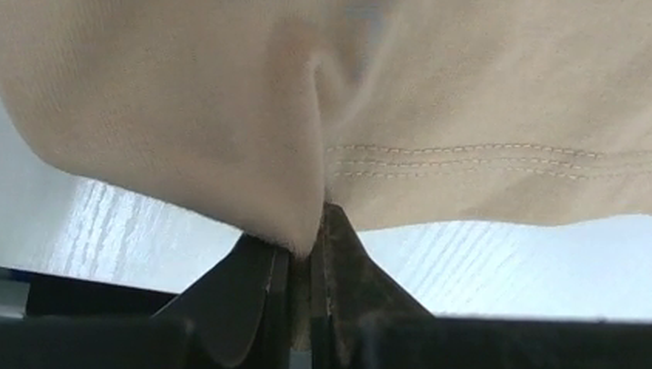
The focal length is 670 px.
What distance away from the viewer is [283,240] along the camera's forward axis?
0.379ft

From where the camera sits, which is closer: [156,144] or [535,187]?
[156,144]

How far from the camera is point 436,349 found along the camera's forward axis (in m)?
0.034

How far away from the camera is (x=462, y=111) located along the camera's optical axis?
0.148 meters

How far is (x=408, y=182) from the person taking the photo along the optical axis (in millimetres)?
158

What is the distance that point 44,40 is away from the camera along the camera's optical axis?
118mm

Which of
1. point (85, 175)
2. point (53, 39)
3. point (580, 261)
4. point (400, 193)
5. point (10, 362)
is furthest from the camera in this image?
point (580, 261)

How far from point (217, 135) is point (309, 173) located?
0.020 metres

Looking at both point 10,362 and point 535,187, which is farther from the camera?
point 535,187

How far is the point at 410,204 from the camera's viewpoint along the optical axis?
163 millimetres

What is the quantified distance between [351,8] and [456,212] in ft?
0.216

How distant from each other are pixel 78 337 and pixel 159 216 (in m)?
0.125

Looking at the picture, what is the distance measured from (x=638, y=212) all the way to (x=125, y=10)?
14.2 cm

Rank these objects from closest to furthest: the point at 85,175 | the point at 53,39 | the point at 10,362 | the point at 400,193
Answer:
the point at 10,362
the point at 53,39
the point at 85,175
the point at 400,193

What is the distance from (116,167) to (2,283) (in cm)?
5.5

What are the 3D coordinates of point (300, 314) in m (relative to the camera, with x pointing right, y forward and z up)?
(-0.004, 0.092, -0.017)

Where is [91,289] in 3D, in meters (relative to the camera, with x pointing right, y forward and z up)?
(-0.060, 0.172, -0.027)

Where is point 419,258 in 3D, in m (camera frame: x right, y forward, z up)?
(0.025, 0.183, -0.020)

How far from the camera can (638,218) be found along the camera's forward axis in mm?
185

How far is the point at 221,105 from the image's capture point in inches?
5.11

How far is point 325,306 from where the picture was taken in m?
0.087

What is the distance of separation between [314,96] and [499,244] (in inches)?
3.08

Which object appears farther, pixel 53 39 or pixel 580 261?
pixel 580 261
